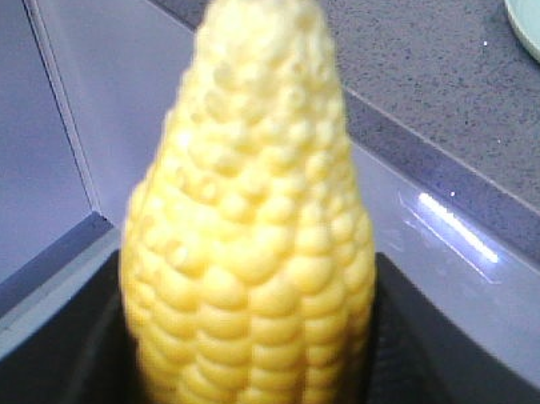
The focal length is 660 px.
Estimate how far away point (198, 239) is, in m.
0.086
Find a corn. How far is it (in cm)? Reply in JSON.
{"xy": [247, 250], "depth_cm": 8.5}
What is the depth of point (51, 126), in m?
1.001
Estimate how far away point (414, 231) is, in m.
0.518
